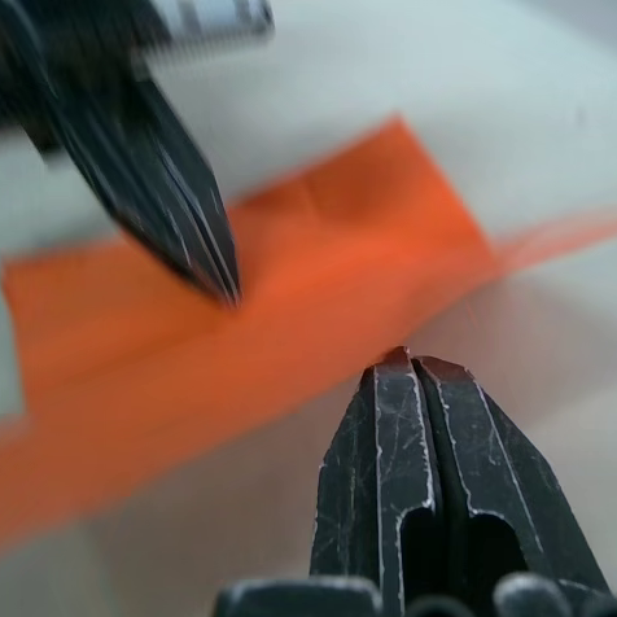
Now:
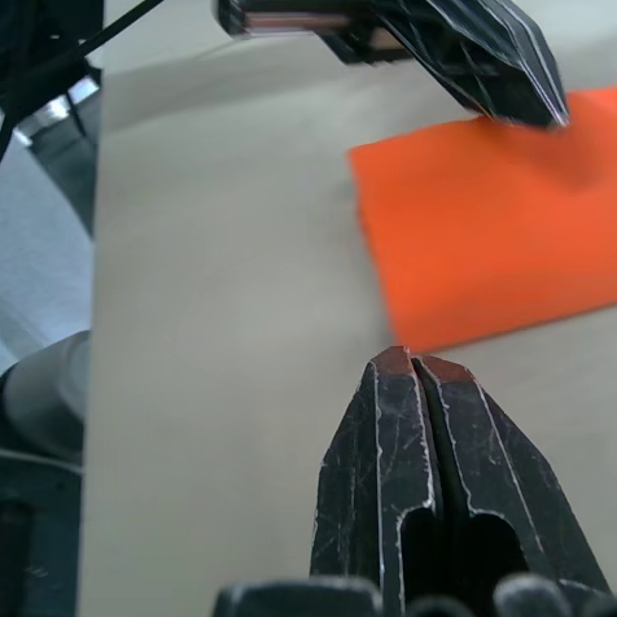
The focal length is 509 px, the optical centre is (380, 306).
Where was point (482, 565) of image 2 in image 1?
on the gripper
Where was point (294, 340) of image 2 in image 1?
out of view
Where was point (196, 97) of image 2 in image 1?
out of view
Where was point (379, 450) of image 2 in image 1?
on the gripper
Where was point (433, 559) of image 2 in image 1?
on the gripper
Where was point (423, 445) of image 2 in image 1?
on the gripper
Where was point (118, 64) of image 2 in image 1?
out of view
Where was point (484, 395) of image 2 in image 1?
on the gripper
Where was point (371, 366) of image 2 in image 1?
on the gripper
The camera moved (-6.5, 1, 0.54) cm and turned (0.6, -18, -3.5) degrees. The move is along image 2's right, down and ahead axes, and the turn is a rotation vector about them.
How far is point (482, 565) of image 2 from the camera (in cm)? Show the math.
Same point in image 1: it moves with the camera, so can't triangulate
Depth by eye ≈ 5.8 cm
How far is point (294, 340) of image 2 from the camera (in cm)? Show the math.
Same point in image 1: out of view, so can't triangulate
Depth by eye ≈ 14.0 cm
